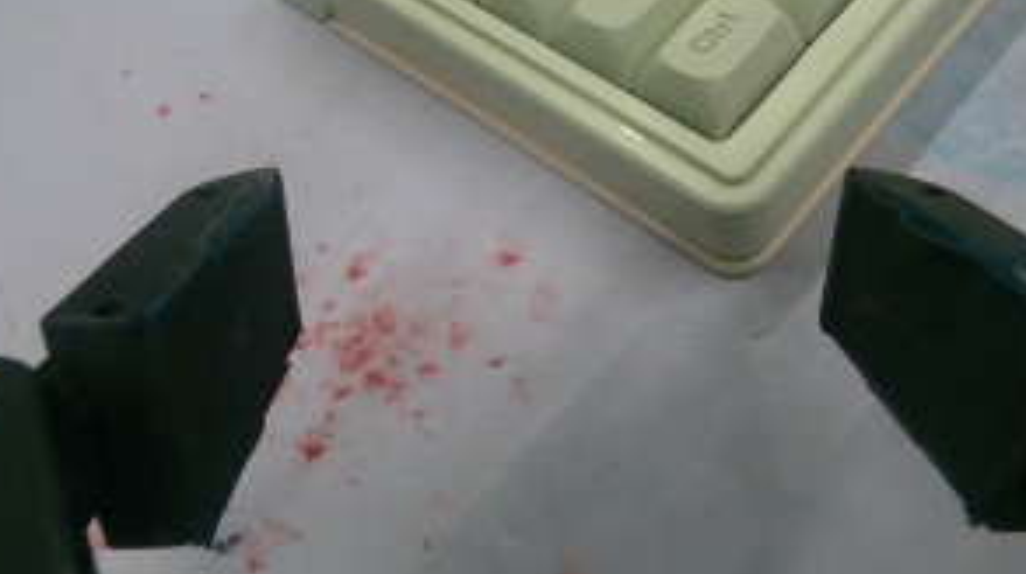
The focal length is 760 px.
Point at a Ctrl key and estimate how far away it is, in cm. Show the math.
Pixel: (737, 47)
Edge pixels: (673, 116), (772, 3)
Span in the image = √((772 − 673)² + (116 − 3)²) = 150 px
Physical span ≈ 2.3 cm
Depth = focal length × physical span / span in the image = 760 × 2.3 / 150 = 11.7 cm
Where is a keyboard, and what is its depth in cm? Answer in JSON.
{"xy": [684, 8], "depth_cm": 12.6}
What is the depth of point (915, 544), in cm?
10.5
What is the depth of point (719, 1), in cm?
12.1
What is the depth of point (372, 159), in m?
0.167
